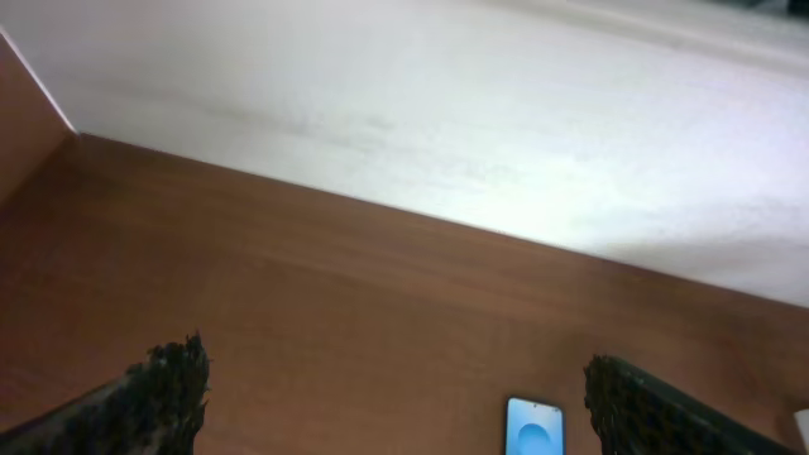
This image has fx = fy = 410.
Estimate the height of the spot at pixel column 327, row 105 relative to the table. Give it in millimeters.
179

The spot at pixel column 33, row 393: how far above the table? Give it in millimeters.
0

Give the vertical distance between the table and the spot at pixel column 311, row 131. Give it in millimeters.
126

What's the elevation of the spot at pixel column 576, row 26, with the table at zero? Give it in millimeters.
357

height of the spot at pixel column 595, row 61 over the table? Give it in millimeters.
328

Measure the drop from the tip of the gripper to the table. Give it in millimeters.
456

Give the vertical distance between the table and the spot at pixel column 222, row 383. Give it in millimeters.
0

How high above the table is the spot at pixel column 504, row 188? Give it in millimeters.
107

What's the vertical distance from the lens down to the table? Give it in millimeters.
552

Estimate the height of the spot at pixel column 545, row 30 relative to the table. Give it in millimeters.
347

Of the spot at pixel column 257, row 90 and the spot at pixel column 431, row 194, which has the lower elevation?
spot at pixel column 431, row 194

